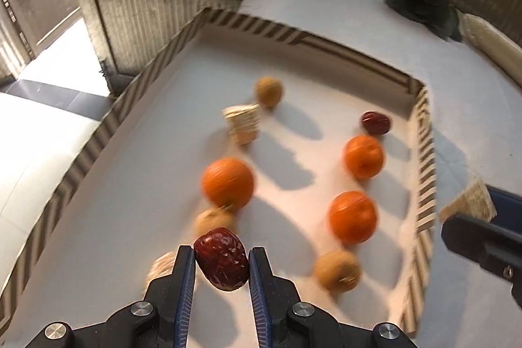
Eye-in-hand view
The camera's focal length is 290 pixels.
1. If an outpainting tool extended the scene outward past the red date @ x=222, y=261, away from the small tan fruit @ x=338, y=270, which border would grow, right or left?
left
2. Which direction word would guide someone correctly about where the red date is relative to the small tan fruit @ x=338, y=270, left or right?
left
